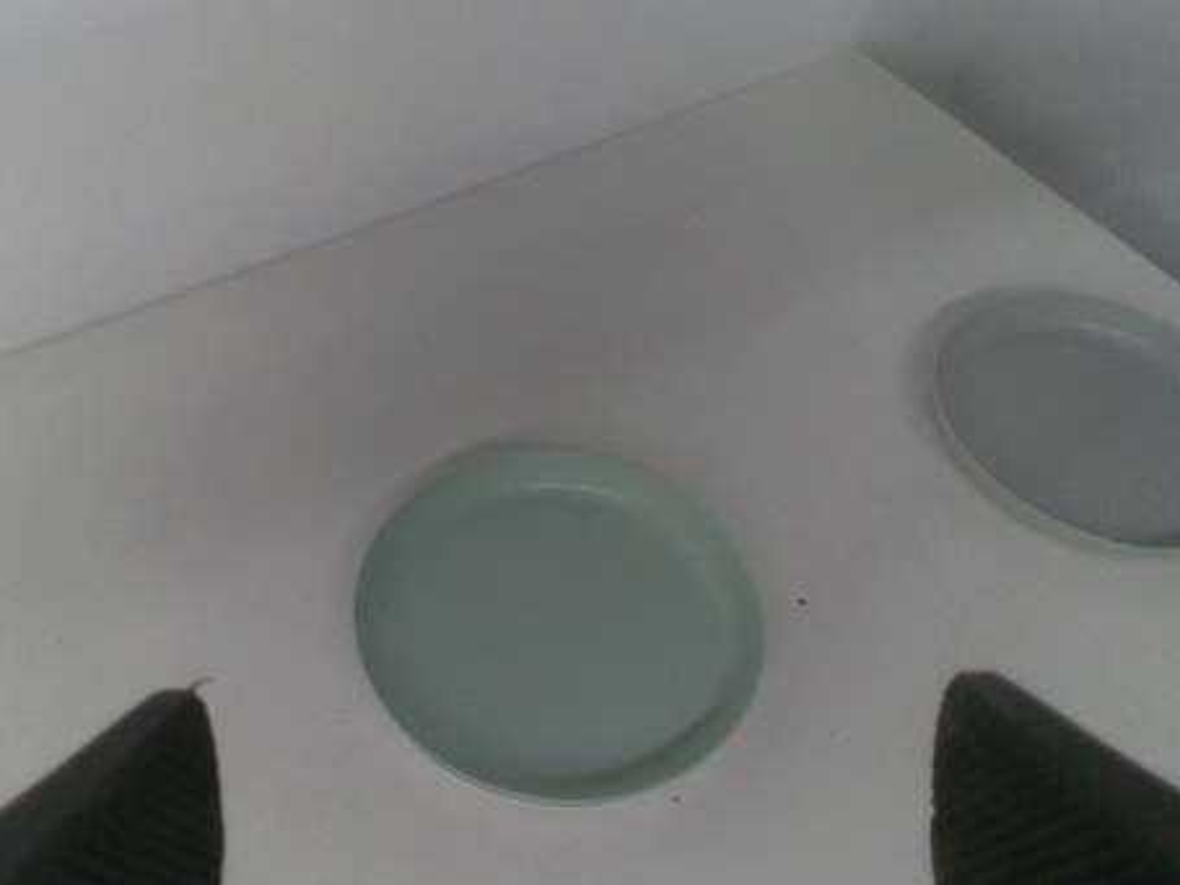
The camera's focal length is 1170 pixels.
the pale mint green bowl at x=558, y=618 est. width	18.2 cm
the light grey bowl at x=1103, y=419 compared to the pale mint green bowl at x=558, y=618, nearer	The pale mint green bowl
